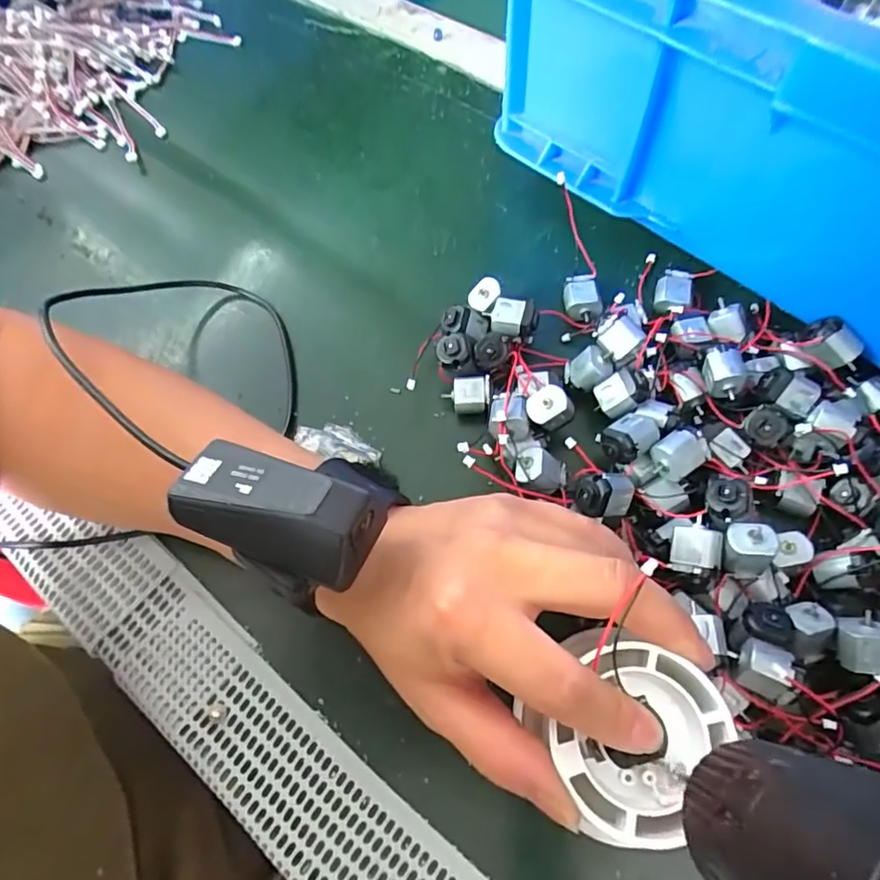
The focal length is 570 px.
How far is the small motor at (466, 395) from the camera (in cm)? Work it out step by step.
Endpoints: (442, 397), (490, 397)
True span ~ 2.5 cm
Span in the image = 490 - 442 = 48 px
Depth = focal length * true span / span in the image = 570 * 2.5 / 48 = 29.7 cm
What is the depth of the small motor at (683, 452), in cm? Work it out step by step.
Endpoints: (657, 471), (703, 437)
True span ~ 2.6 cm
Span in the image = sqrt((703 - 657)**2 + (471 - 437)**2) = 57 px
Depth = focal length * true span / span in the image = 570 * 2.6 / 57 = 26.0 cm
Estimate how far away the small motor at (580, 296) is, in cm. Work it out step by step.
Endpoints: (583, 274), (583, 323)
True span ~ 2.7 cm
Span in the image = 323 - 274 = 49 px
Depth = focal length * true span / span in the image = 570 * 2.7 / 49 = 31.4 cm
